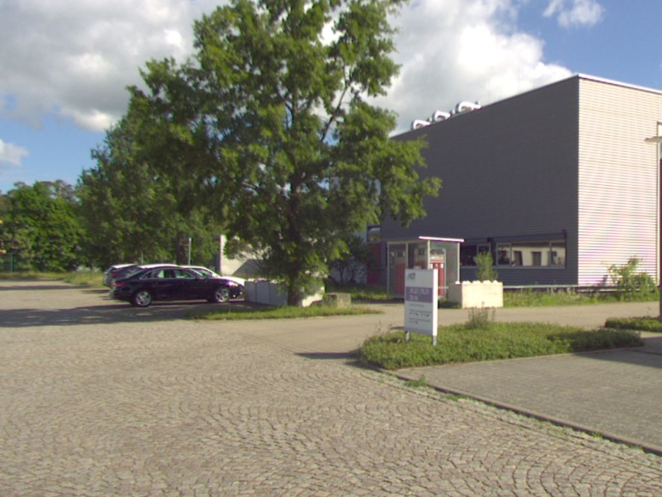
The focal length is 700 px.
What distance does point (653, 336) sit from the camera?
12361 millimetres

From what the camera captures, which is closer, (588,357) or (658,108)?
(588,357)

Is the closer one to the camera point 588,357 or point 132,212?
point 588,357

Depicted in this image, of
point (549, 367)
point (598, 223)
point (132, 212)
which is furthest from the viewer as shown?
point (132, 212)

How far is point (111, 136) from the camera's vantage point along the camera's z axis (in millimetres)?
45875

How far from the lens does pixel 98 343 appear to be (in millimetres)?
13784

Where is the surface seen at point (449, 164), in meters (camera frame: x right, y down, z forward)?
(5.99, -4.13, 34.96)

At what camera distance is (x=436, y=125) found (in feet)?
119

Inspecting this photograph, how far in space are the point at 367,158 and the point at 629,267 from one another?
12.4m

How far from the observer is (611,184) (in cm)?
2716

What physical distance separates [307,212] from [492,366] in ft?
40.0

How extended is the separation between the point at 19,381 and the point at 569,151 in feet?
74.3

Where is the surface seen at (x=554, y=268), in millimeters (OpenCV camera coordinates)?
(9060, 788, 27611)

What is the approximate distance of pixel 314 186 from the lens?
1968cm

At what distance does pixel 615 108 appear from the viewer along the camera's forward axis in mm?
27424

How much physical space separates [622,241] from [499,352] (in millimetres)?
19360

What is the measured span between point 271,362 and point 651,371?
525 centimetres

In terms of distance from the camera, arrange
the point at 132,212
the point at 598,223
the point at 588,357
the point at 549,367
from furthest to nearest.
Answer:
1. the point at 132,212
2. the point at 598,223
3. the point at 588,357
4. the point at 549,367

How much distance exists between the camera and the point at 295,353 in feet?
37.8

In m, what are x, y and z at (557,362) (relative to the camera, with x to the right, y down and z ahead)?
(3.14, 1.53, 9.40)

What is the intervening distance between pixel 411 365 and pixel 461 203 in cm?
2514

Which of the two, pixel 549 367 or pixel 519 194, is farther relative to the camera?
pixel 519 194

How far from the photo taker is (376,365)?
975 cm
